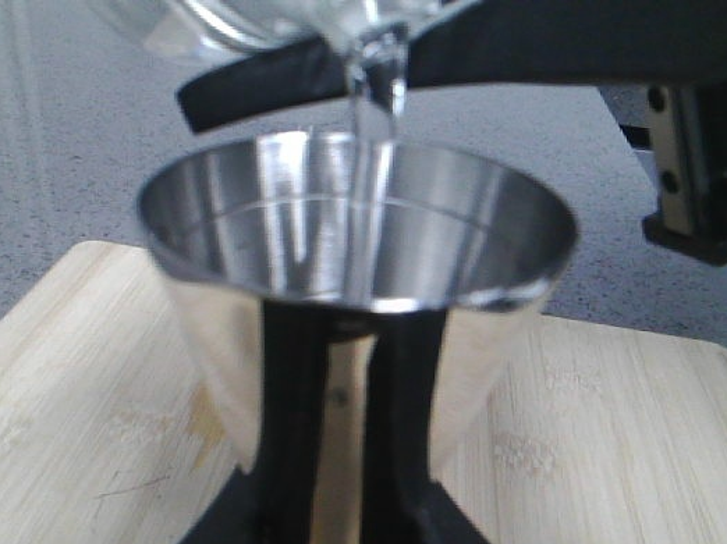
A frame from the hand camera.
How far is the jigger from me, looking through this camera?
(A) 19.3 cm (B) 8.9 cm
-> (B) 8.9 cm
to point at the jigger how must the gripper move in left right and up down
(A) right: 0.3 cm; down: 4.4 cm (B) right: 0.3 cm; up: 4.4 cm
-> (B) right: 0.3 cm; up: 4.4 cm
